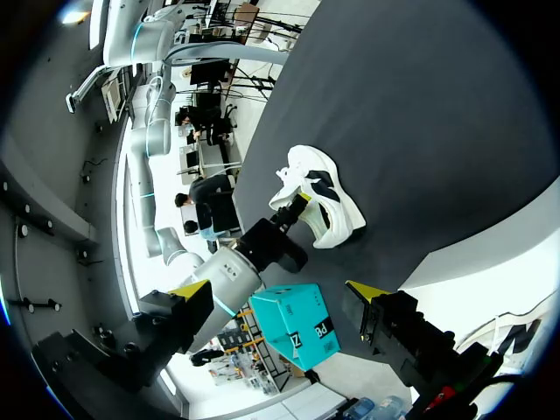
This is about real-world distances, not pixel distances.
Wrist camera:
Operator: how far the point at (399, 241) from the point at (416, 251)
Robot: From the point at (399, 241) to the point at (416, 251) it is 1.7 inches.
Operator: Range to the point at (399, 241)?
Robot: The point at (399, 241) is at a depth of 12.0 inches.
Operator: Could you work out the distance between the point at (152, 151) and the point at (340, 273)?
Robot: From the point at (152, 151) to the point at (340, 273) it is 29.5 inches.
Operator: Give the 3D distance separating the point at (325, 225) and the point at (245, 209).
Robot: As the crow flies, the point at (325, 225) to the point at (245, 209) is 29.2 inches.
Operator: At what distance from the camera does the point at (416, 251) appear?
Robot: From the viewpoint of this photo, the point at (416, 251) is 10.7 inches away.
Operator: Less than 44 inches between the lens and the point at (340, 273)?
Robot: Yep
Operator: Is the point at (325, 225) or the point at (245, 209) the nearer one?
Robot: From the camera's viewpoint, the closer of the point at (325, 225) and the point at (245, 209) is the point at (325, 225).
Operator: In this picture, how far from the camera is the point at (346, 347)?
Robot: From the lens, the point at (346, 347) is about 19.0 inches away.
